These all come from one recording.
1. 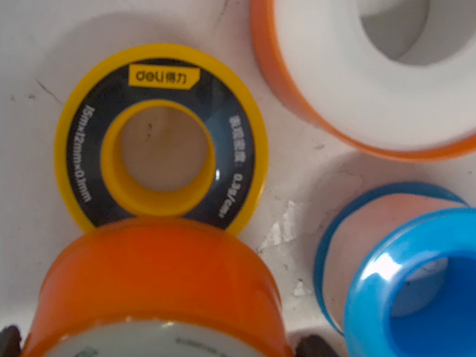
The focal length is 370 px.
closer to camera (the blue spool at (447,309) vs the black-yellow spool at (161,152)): the black-yellow spool
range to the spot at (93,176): 3.6 inches
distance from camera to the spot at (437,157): 3.9 inches
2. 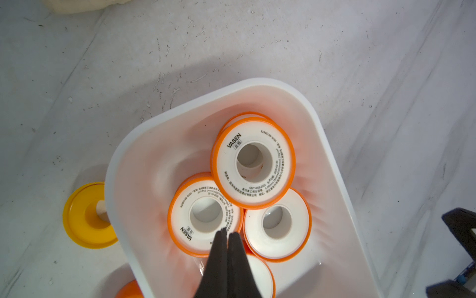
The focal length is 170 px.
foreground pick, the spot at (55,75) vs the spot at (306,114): the spot at (306,114)
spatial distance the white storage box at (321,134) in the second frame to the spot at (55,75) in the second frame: 9.9 inches
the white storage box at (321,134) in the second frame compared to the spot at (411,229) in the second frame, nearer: the white storage box at (321,134) in the second frame
